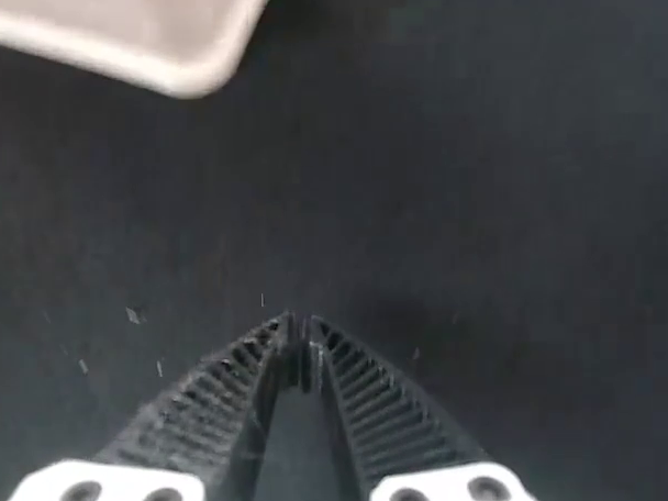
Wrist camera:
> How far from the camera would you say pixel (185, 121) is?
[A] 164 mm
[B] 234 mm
[A]
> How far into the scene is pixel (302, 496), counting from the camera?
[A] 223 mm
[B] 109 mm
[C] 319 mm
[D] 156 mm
[D]
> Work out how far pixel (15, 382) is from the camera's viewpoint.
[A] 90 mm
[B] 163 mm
[B]
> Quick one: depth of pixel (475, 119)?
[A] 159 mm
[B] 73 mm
[A]
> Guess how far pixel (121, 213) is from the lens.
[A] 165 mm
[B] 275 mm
[A]
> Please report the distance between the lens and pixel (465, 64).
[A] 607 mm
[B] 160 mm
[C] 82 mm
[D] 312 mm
[B]
